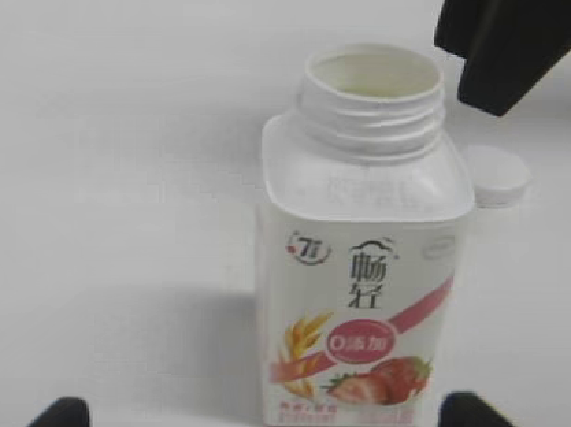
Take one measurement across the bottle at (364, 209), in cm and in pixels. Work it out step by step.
True span ≈ 12.7 cm
Opposite edges: (362, 425), (367, 44)
Span in pixels = √((367 − 362)² + (425 − 44)²) = 381 px
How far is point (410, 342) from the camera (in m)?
0.21
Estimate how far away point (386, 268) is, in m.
0.19
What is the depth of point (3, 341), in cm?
26.2
